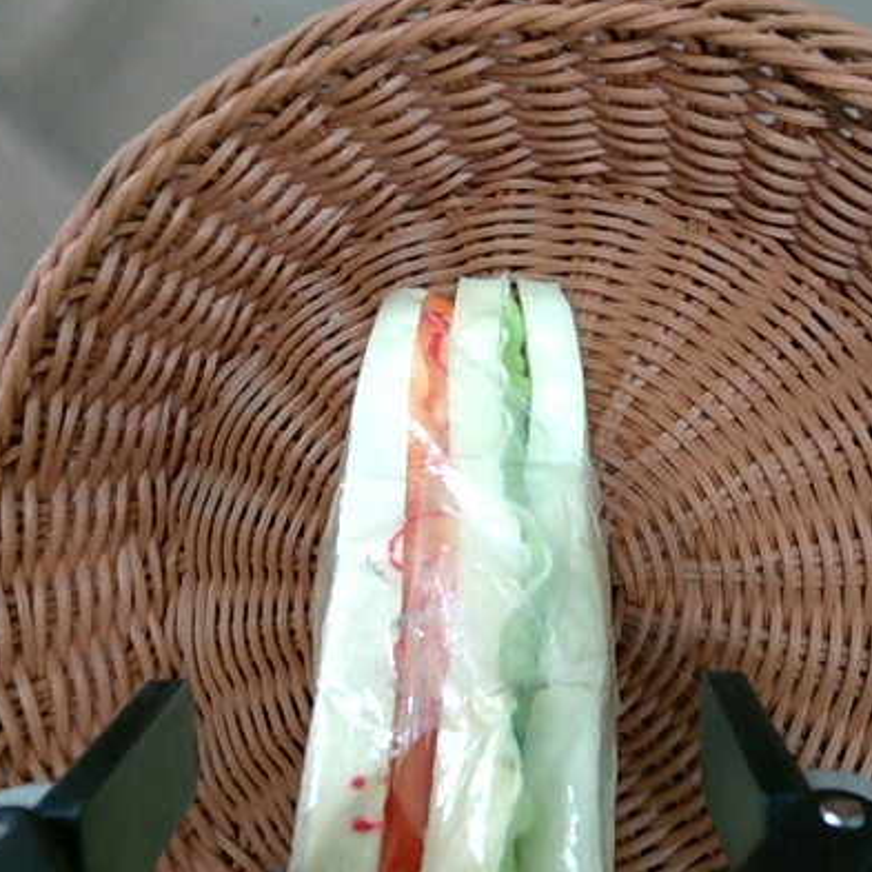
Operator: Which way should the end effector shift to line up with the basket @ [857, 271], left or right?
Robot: I'd say right.
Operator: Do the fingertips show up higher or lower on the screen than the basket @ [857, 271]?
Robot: In the camera image, the fingertips appear lower than the basket @ [857, 271].
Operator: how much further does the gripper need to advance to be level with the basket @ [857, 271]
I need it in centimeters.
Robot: The basket @ [857, 271]: 6.4 cm.
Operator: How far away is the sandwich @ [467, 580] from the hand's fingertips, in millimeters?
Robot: I estimate 21 mm.
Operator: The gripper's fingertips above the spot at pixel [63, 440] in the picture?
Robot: No.
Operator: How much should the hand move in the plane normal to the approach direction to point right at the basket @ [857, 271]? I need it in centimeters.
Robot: It's 10.1 cm right and 6.8 cm up in the gripper's frame.
